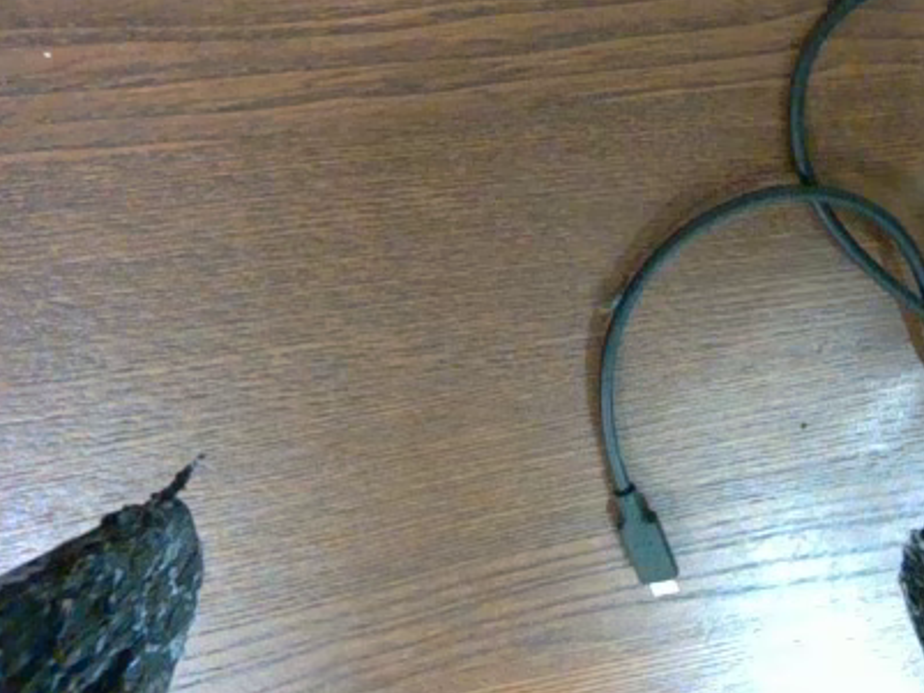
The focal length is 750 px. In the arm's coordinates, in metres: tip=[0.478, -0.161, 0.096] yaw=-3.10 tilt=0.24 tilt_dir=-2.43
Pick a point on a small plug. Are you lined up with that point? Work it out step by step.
Small plug: at (644, 537)
Going straight down, the gripper lands at: (493, 294)
Gap right in the image ≈ 0.044 m
Gap up in the image ≈ -0.080 m
Image right, in the arm's axes = (cos(yaw), sin(yaw)) = (cos(-3.10), sin(-3.10)) = (-0.999, -0.042)
Image up, in the arm's axes = (-sin(yaw), cos(yaw)) = (0.042, -0.999)
Move = gap right · image right + gap up · image up = 0.044 · (-0.999, -0.042) + (-0.080) · (0.042, -0.999) = (-0.047, 0.078) m
New position = tip + move = (0.478, -0.161) + (-0.047, 0.078) = (0.431, -0.083) m
Distance to move = √((-0.047)² + 0.078²) = 0.091 m
Lined up (within 0.02 m)? 0.091 ≥ 0.02, so no
